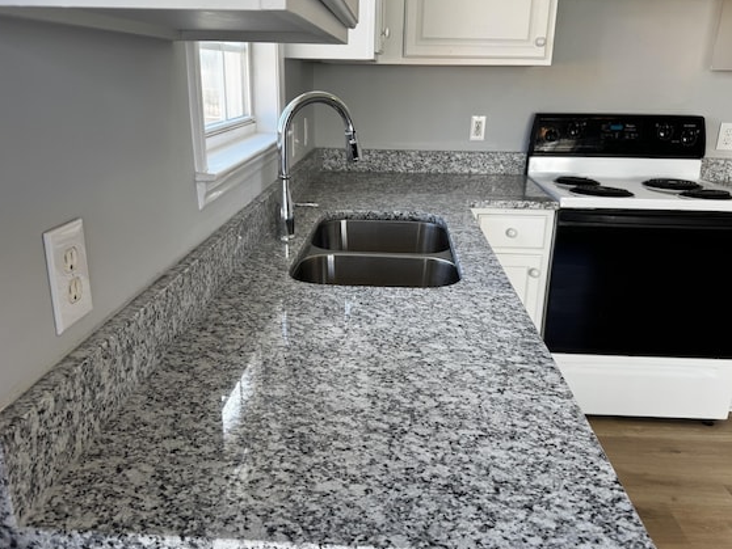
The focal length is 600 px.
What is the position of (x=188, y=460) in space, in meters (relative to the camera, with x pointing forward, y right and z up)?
(0.68, -0.20, -0.21)

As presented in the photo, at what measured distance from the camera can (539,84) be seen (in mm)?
2765

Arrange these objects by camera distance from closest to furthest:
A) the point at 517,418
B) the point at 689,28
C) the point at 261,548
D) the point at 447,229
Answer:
the point at 261,548 → the point at 517,418 → the point at 447,229 → the point at 689,28

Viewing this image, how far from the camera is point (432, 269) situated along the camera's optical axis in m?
1.61

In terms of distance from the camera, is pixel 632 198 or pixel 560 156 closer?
pixel 632 198

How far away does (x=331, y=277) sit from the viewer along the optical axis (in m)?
1.67

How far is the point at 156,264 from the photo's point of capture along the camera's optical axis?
3.18ft

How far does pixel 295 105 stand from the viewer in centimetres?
155

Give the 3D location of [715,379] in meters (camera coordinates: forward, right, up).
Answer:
(2.42, 1.41, -0.42)

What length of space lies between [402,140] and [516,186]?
24.9 inches

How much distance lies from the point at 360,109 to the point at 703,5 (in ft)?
5.17

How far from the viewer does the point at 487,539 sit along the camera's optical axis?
577mm

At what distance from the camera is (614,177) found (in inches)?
107

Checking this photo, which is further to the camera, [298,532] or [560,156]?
[560,156]

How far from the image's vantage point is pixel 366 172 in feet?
9.46

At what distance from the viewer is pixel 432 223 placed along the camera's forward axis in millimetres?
2005

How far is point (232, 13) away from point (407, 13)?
6.65ft

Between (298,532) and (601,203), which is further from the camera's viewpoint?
(601,203)

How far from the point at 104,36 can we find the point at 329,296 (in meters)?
0.63

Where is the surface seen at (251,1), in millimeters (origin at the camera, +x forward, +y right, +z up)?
(465, -90, 213)

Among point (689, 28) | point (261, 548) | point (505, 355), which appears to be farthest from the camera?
point (689, 28)

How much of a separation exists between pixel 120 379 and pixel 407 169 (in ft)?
7.47

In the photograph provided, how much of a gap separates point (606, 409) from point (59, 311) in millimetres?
2310
